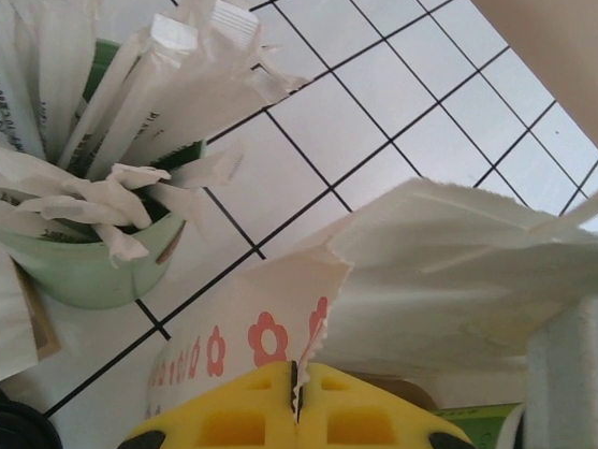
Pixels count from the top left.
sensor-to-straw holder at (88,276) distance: 21.7 centimeters.
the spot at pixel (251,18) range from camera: 13.3 centimeters.
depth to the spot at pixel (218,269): 34.1 centimeters.
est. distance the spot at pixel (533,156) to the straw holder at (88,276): 52.8 centimeters.
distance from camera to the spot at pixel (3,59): 16.1 centimeters.
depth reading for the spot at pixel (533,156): 53.7 centimeters.
